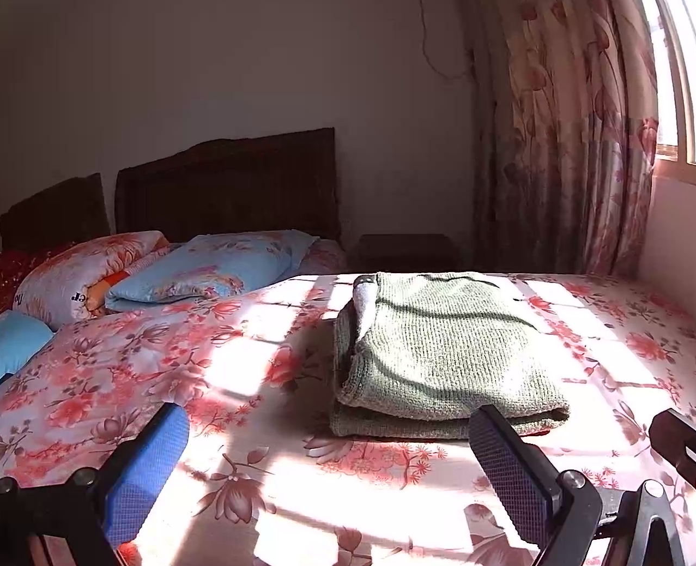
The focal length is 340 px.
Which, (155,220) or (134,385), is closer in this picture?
(134,385)

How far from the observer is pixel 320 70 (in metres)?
1.572

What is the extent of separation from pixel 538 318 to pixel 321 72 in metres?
1.707

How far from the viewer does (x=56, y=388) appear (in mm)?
323

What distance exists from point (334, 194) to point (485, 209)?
0.790 meters

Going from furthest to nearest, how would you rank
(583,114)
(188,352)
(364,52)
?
(364,52) > (583,114) > (188,352)

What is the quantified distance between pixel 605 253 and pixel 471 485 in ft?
2.129

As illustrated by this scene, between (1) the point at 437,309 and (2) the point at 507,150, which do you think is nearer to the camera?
(1) the point at 437,309

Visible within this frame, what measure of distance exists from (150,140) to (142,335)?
1.926 metres

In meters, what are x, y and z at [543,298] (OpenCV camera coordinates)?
(0.338, 0.022, 0.508)

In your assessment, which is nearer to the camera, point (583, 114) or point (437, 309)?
point (437, 309)

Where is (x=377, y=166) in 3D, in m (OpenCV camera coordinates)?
(0.164, -0.631, 1.741)

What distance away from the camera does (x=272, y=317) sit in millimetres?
493

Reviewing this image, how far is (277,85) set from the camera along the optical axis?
1.620 m

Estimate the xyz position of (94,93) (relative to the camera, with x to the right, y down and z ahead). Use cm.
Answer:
(-182.1, -145.1, 163.4)

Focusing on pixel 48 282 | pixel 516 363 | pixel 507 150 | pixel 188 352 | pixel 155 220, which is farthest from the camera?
pixel 155 220

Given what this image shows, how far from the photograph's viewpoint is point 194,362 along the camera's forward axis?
0.372m

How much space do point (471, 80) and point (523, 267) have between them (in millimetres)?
1078

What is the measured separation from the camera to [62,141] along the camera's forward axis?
1767 mm

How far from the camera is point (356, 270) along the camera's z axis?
164.5 centimetres

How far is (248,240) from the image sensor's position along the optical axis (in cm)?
123.7

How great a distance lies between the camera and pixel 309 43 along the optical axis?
1514 millimetres

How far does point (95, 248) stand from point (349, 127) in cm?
137.6
